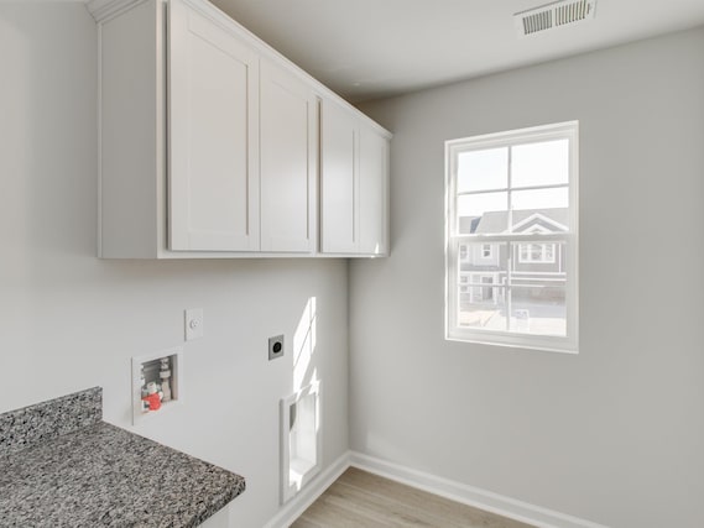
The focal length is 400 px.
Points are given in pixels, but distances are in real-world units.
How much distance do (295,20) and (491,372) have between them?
2124 millimetres

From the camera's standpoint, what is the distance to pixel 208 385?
1.75 meters

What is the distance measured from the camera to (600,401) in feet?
6.77

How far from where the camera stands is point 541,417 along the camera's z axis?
7.25 ft

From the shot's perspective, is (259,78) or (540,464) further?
(540,464)

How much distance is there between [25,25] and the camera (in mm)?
1184

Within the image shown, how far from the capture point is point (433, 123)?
249cm

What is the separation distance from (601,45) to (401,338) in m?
1.95

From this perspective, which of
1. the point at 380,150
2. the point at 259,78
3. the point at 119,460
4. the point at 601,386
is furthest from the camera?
the point at 380,150

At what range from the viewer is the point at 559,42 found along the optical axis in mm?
1960

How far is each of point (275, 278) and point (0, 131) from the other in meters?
1.25

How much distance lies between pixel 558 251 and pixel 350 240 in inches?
46.1

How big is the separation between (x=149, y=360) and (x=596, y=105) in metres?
2.42

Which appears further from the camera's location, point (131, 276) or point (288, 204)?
point (288, 204)

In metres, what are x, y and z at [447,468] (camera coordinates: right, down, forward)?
(0.60, 1.28, 2.47)

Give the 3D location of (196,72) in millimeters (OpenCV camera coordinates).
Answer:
(-511, -628, 1294)

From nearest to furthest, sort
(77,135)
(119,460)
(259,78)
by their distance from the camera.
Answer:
(119,460)
(77,135)
(259,78)

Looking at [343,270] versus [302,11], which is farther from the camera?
[343,270]

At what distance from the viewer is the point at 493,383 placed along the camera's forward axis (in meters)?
2.34

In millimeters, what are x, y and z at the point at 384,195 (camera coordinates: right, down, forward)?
(209, -441, 2565)

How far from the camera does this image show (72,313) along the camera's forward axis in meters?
1.29

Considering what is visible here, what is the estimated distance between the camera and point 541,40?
1933 millimetres

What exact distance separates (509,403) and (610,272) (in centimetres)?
91
